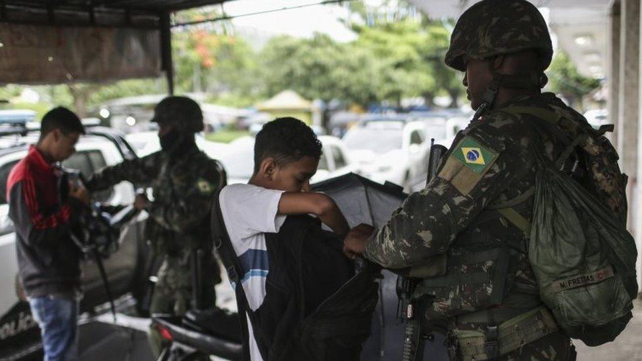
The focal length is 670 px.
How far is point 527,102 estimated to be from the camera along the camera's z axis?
7.05 feet

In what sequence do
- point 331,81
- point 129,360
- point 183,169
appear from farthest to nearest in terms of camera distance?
point 331,81
point 129,360
point 183,169

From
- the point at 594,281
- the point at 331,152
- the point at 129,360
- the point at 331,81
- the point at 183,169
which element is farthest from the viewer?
the point at 331,81

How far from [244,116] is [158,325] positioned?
133 feet

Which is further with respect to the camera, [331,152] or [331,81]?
[331,81]

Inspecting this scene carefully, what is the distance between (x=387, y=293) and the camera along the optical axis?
2.73 m

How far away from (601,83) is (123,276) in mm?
25478

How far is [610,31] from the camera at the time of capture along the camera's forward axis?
9938mm

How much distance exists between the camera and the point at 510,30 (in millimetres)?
2129

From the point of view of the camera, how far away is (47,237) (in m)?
3.84

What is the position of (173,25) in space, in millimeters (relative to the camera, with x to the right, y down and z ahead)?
(-1245, -1309, 5668)

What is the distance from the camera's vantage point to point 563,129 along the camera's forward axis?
2.13 meters

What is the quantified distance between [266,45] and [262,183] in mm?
34030

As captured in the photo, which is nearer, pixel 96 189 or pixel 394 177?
pixel 96 189

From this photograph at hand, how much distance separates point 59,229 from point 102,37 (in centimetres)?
178

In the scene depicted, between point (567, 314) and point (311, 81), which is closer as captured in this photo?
point (567, 314)

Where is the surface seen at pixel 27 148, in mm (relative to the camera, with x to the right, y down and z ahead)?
(-2206, -237, 5027)

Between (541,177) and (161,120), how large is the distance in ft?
8.86

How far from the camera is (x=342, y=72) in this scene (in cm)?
3100

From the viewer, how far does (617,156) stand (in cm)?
227

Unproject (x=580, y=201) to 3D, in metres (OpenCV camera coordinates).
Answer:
(0.76, 0.06, 1.97)

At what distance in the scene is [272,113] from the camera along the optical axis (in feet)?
124

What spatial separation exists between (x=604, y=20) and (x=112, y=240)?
906cm
